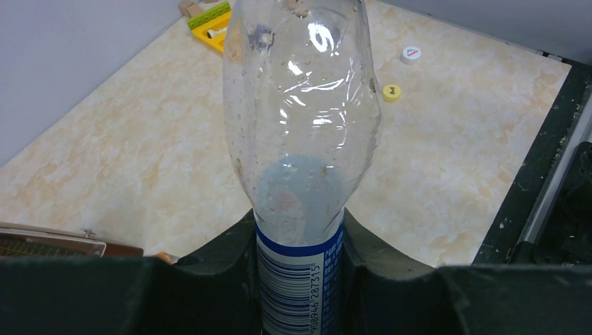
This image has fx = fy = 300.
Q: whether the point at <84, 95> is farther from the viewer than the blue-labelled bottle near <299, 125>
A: yes
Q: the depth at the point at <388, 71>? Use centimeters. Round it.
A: Depth: 52cm.
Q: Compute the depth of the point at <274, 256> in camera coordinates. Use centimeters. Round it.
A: Somewhere near 9cm.
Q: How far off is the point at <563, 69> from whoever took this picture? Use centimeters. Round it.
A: The point at <563, 69> sits about 48cm away.
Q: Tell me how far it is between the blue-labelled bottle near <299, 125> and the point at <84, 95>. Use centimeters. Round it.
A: They're about 67cm apart.
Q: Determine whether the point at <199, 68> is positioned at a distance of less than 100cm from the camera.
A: yes
